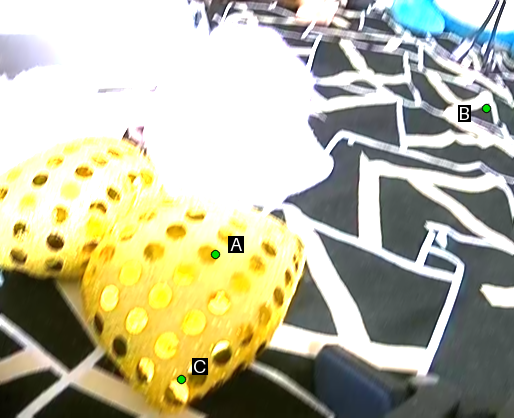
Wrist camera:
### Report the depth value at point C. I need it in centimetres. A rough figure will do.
Approximately 13cm

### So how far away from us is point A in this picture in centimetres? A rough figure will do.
Approximately 15cm

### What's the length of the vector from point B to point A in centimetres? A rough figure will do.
Approximately 32cm

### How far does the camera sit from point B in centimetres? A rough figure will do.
Approximately 38cm

